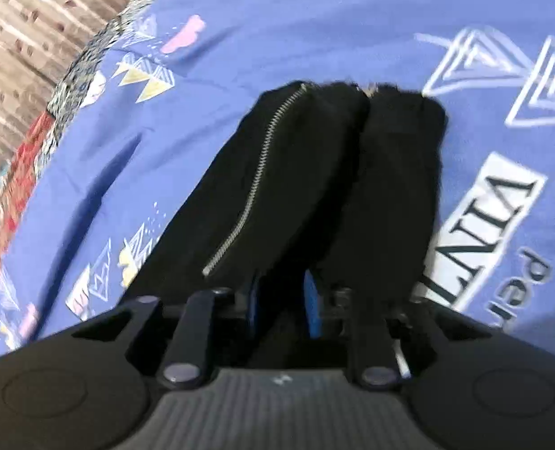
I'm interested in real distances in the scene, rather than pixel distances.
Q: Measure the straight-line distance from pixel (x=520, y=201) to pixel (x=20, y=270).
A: Roughly 688 mm.
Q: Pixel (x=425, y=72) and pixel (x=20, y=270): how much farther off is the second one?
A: About 298 mm further away.
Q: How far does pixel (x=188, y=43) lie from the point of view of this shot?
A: Maybe 438 mm.
